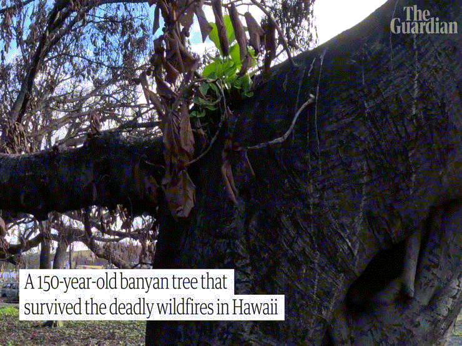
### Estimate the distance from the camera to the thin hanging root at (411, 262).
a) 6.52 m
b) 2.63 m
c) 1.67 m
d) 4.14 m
b

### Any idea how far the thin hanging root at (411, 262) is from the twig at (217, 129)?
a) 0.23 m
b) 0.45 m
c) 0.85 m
c

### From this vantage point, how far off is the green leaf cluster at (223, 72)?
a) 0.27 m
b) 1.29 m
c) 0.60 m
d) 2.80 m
d

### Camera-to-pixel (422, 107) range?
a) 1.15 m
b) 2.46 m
b

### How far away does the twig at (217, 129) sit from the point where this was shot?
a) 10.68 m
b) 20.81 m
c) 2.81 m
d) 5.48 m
c

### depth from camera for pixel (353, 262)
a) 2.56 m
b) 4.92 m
a

